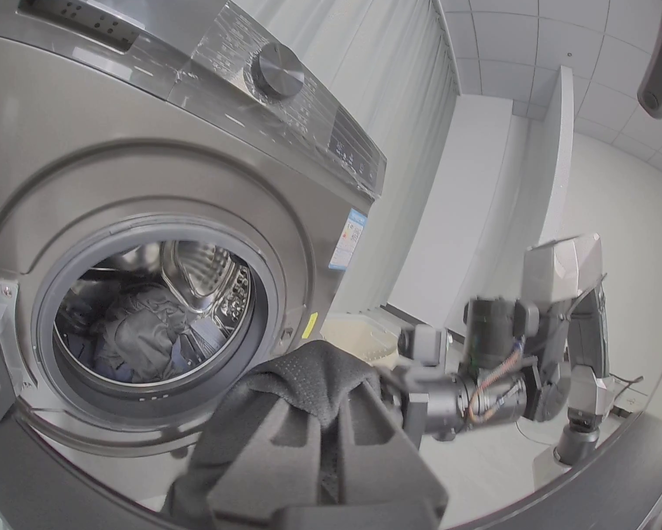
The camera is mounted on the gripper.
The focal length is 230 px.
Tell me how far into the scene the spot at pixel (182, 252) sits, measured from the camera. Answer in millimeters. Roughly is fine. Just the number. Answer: 463
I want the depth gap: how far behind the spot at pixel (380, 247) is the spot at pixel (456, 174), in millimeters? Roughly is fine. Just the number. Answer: 407
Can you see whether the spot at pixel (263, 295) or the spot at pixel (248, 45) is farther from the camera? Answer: spot at pixel (263, 295)
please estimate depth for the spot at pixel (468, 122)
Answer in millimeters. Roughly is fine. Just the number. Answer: 2171
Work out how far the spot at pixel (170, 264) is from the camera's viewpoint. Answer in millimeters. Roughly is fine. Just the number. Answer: 445
